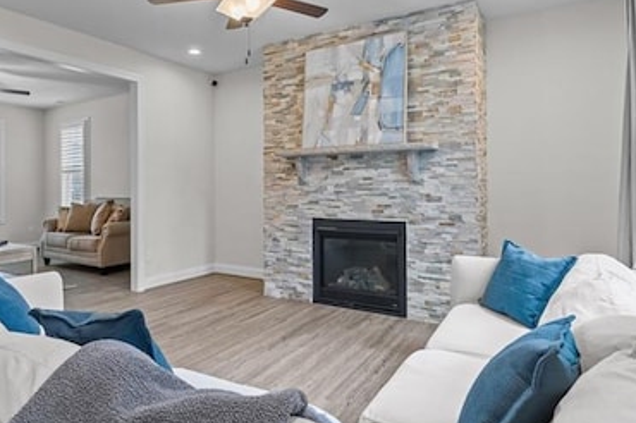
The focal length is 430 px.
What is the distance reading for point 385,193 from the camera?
4100mm

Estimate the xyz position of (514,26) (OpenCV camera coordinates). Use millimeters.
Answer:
(1757, -1701, 4019)

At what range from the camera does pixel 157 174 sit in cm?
489

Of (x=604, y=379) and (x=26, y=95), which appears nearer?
(x=604, y=379)

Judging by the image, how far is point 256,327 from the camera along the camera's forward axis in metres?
3.64

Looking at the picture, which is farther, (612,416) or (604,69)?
(604,69)

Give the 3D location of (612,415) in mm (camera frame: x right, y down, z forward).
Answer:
(519, 359, 866)

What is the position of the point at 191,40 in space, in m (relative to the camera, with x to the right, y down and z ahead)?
(-1.35, -1.81, 4.28)

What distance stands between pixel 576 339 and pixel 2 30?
4362mm

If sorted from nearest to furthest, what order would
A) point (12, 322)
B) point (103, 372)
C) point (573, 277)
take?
1. point (103, 372)
2. point (12, 322)
3. point (573, 277)

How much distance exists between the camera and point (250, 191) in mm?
5544

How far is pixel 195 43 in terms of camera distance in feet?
14.4

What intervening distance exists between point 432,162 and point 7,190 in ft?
23.5

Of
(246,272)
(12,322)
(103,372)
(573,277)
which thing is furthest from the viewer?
(246,272)

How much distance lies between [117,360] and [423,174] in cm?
344

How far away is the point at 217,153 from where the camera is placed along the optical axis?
18.8 feet

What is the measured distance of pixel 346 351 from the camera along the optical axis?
319 centimetres

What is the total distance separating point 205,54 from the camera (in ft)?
15.6

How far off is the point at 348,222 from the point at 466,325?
2060 mm

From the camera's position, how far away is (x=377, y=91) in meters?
3.99

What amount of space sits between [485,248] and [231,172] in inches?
126

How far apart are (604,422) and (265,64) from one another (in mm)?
4402

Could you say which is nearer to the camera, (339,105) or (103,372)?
(103,372)
